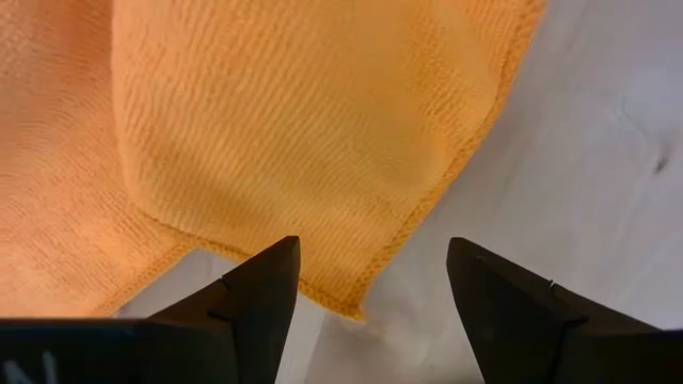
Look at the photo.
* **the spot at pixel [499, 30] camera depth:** 10.2cm
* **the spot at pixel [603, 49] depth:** 10.3cm
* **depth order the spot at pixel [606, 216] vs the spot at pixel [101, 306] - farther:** the spot at pixel [101, 306]
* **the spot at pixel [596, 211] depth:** 11.9cm
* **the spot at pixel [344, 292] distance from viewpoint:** 13.1cm
